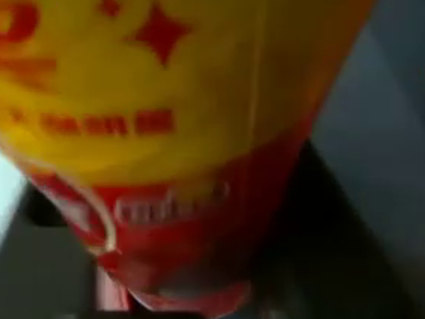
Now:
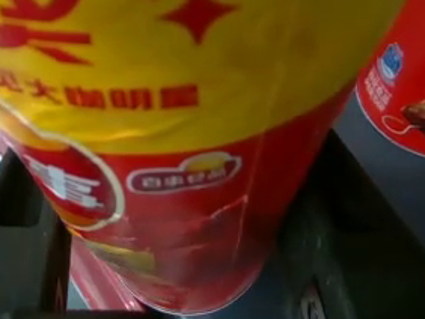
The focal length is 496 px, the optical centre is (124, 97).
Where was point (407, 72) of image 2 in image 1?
out of view
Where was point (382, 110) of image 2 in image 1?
out of view
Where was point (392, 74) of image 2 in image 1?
out of view
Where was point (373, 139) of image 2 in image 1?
out of view
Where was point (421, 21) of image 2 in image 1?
out of view
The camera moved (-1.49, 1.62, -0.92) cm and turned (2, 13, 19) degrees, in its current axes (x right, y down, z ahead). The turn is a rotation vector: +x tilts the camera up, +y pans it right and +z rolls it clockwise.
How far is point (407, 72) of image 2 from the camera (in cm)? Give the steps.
Same point in image 1: out of view, so can't triangulate
Depth ≈ 18.7 cm
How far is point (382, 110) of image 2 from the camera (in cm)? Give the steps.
Same point in image 1: out of view, so can't triangulate
Depth ≈ 21.2 cm
